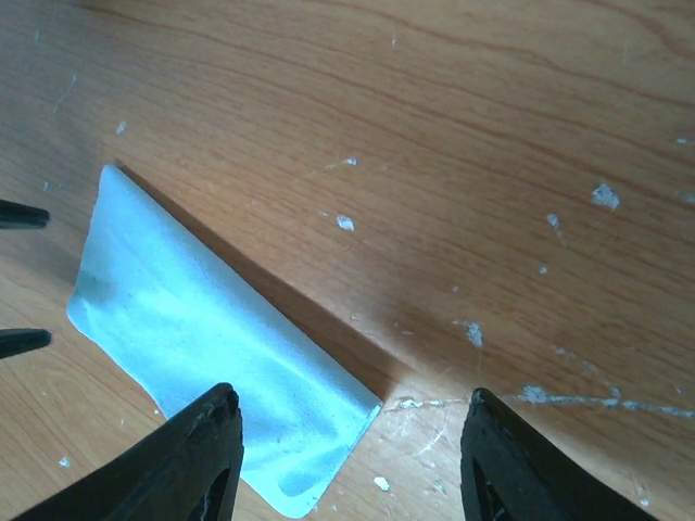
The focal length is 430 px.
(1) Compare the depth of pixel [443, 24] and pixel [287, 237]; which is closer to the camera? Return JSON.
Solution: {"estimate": "pixel [443, 24]"}
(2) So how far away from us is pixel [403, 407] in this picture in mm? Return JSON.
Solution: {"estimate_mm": 124}
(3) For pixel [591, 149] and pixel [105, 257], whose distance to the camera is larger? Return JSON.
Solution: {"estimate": "pixel [105, 257]"}
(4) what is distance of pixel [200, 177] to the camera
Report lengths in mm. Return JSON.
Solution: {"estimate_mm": 150}
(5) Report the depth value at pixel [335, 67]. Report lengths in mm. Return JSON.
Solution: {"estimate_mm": 126}
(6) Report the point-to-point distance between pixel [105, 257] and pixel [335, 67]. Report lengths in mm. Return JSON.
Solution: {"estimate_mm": 120}
